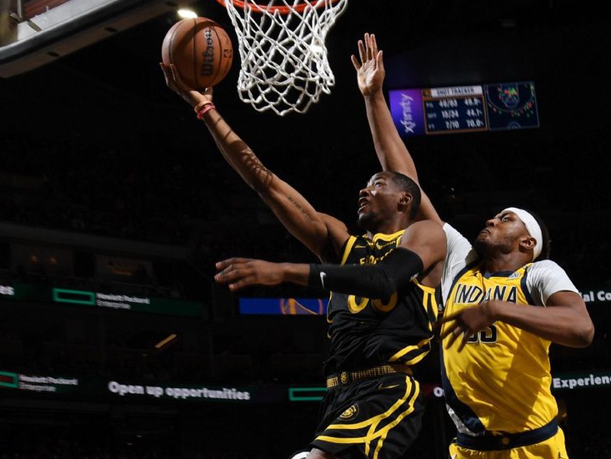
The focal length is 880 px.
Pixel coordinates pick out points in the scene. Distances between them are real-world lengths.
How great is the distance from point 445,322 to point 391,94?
17.1 m

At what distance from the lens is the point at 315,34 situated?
6.19 m

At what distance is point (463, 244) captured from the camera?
14.8ft

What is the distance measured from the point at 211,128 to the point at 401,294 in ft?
4.05

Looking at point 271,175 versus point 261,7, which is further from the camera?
point 261,7

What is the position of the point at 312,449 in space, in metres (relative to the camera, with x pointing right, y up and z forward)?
(0.03, -0.87, 3.48)

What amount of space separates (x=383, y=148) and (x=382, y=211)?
731 millimetres

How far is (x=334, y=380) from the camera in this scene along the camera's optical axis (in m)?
3.78

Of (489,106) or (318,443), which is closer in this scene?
(318,443)

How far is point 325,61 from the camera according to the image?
6441 millimetres

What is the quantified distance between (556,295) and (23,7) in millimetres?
2923

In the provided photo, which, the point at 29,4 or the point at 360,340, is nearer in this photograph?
the point at 360,340

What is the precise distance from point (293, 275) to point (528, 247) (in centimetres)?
160

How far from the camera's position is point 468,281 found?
4.29m

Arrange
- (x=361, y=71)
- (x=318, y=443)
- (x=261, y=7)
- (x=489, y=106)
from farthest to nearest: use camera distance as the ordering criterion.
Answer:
(x=489, y=106) > (x=261, y=7) > (x=361, y=71) > (x=318, y=443)

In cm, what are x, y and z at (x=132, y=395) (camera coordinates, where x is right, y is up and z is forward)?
(-376, -359, 1918)

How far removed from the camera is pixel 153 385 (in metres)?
19.6

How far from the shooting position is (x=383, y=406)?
3582 millimetres

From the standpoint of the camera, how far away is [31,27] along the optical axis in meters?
4.32

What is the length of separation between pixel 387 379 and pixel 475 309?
54 centimetres

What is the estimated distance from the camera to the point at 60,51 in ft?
14.0

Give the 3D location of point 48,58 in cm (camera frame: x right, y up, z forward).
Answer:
(-125, 83, 431)

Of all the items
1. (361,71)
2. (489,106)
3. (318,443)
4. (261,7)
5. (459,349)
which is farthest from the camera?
(489,106)
